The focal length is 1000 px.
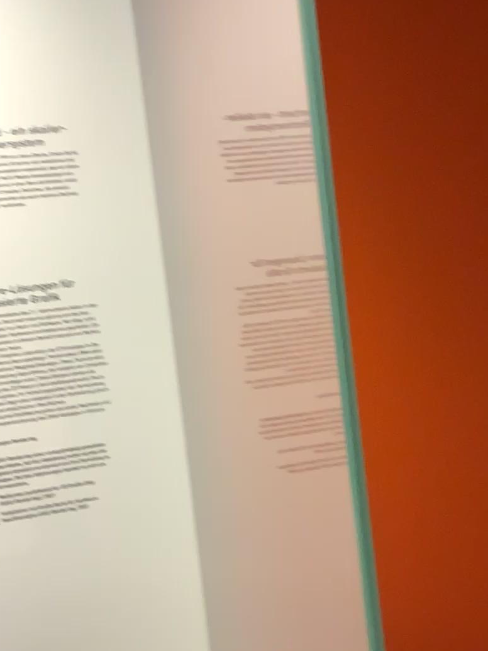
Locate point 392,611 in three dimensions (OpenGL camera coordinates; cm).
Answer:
(17, -33, -114)

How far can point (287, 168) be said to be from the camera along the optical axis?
27.4 inches

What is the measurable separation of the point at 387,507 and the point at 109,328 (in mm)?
540

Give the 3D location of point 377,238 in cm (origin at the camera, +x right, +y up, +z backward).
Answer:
(15, 10, -112)

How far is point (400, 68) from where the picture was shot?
112 centimetres

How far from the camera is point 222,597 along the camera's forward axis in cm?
80

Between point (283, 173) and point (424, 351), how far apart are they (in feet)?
1.64

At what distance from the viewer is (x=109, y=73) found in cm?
77

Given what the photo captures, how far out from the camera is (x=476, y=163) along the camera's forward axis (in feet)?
3.77

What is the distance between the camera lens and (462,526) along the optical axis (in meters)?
1.16

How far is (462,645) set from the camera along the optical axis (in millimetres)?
1167

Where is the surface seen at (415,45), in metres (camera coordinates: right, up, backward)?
(0.19, 0.32, -1.13)

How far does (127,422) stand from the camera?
74 centimetres

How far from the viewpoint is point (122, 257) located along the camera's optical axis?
0.73m
